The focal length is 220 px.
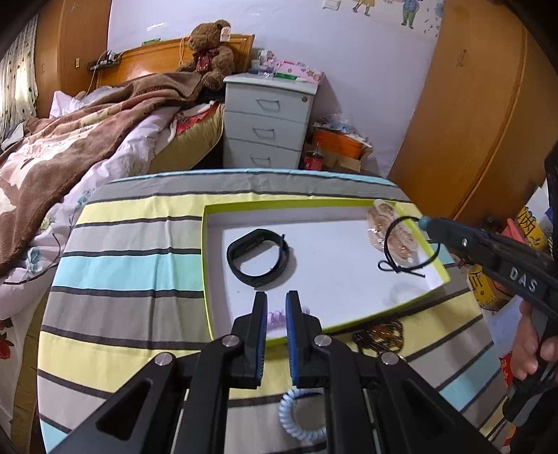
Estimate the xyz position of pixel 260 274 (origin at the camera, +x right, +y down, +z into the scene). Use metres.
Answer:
(-0.018, 0.047, 0.214)

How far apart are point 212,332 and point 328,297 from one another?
120 millimetres

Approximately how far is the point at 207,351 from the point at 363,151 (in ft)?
4.220

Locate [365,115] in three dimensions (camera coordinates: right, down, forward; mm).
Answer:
(544, -710, 1173)

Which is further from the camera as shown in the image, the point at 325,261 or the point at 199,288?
the point at 325,261

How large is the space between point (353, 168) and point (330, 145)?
0.181m

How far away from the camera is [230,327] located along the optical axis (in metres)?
0.168

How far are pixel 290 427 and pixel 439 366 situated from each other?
18.1 centimetres

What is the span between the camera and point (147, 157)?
1.715ft

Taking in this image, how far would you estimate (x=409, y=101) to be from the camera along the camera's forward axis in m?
1.028

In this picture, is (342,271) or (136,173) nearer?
(342,271)

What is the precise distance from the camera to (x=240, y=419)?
0.116 meters

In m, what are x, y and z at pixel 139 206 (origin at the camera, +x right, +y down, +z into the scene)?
(-0.191, -0.031, 0.257)

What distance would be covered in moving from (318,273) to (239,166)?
37.85 inches

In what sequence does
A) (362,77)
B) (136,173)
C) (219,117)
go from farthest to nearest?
(362,77) > (219,117) > (136,173)

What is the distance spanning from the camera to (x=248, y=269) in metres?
0.216

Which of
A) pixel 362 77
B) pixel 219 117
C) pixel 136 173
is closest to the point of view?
pixel 136 173

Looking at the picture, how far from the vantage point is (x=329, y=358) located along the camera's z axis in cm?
6.3

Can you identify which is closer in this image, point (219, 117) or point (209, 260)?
point (209, 260)

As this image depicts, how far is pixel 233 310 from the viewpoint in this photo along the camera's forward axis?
181 mm

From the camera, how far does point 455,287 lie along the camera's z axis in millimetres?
244

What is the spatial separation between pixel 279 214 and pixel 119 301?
0.675 ft

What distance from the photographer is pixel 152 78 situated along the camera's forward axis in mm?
750
